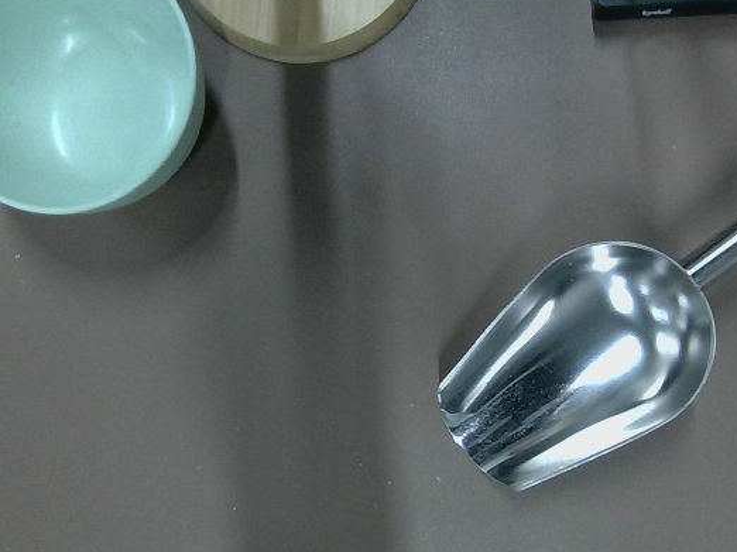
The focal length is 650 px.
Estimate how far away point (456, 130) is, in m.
0.364
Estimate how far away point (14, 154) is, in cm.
34.3
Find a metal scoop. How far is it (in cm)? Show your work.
Position in the image: (600, 350)
Edges: (628, 243), (701, 388)
Size in the image = √((701 − 628)² + (388 − 243)²) = 162 px
Real size ≈ 7.9 cm
Distance = focal length × real size / size in the image = 650 × 7.9 / 162 = 31.7 cm
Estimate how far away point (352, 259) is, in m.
0.364
